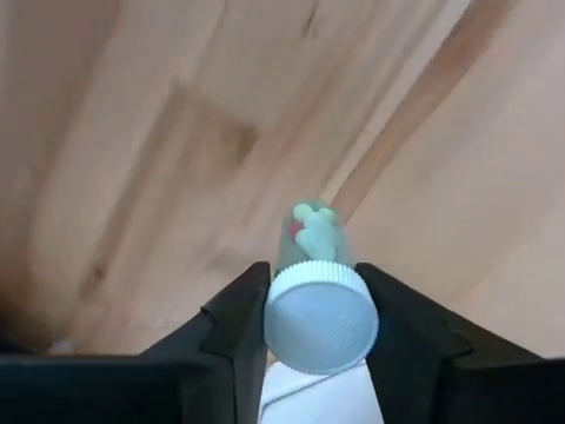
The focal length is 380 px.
How far apart are the jaw tips and the white cap seen at (319,318), in inches? Round it.
1 inch
